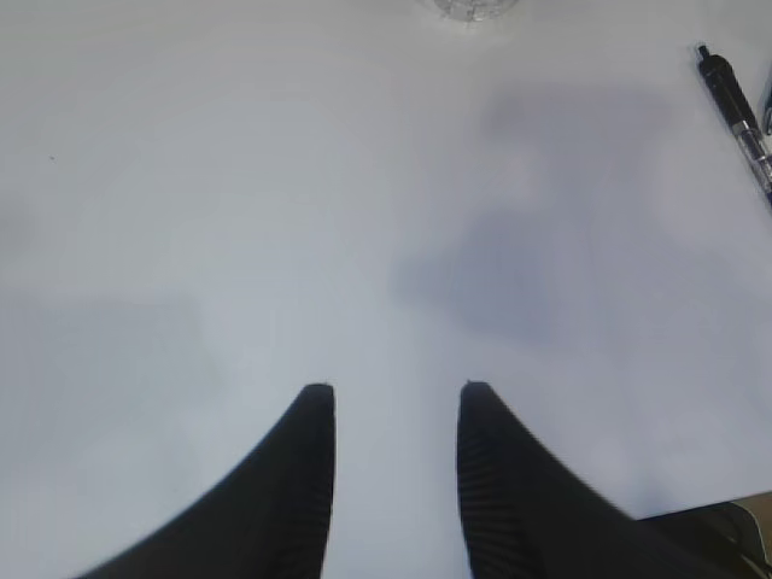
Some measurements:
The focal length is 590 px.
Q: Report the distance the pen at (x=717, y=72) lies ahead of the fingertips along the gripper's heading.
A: 26.3cm forward.
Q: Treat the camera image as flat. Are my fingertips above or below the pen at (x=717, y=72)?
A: The fingertips appear below the pen at (x=717, y=72) in the camera image.
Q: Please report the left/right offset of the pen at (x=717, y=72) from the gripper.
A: Looks like 18.6cm right.
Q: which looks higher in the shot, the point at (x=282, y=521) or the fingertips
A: In the shot, the fingertips appear higher than the point at (x=282, y=521).
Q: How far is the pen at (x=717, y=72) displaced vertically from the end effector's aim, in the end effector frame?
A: Around 5.5cm up, I think.
